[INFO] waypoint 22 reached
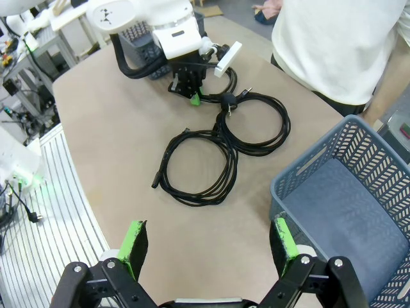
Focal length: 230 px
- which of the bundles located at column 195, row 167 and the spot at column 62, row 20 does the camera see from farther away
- the spot at column 62, row 20
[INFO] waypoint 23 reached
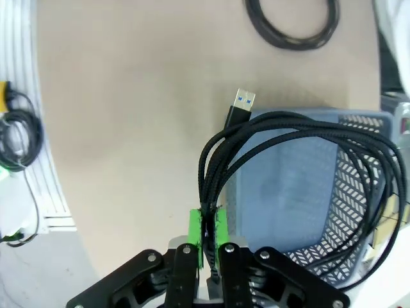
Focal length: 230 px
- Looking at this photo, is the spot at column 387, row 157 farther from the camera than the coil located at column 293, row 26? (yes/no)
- no
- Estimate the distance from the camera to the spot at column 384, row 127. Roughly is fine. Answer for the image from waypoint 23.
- 24 cm
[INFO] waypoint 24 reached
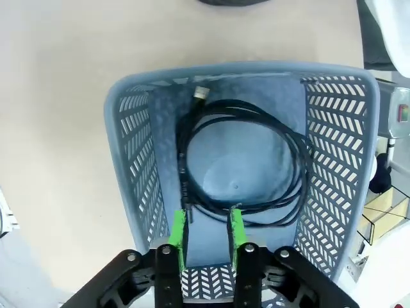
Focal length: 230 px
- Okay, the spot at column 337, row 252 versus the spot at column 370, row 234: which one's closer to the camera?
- the spot at column 337, row 252
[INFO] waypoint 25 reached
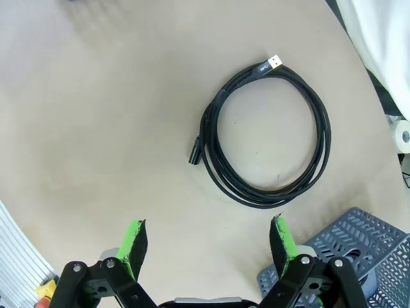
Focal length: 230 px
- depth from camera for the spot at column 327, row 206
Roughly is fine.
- 30 cm
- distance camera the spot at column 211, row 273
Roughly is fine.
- 32 cm
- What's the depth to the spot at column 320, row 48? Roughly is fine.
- 26 cm
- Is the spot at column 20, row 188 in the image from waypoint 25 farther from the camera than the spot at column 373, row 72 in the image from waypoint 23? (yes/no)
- no
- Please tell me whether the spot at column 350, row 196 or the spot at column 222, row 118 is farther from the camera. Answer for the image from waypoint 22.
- the spot at column 222, row 118
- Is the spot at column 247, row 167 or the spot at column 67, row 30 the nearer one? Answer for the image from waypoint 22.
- the spot at column 247, row 167
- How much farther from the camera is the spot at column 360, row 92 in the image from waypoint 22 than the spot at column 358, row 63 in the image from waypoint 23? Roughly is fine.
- 15 cm
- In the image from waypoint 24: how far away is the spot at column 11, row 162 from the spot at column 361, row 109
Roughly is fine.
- 45 cm
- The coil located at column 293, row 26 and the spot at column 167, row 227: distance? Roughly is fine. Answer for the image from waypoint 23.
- 38 cm
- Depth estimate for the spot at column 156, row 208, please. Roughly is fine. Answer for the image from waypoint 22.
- 45 cm
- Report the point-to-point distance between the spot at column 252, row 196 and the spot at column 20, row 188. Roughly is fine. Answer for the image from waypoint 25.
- 35 cm
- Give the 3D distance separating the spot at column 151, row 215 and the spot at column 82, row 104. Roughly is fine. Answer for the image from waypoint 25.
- 17 cm
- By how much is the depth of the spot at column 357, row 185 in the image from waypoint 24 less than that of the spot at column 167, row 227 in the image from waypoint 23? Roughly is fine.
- 18 cm
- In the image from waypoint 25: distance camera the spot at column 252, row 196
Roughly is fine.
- 28 cm
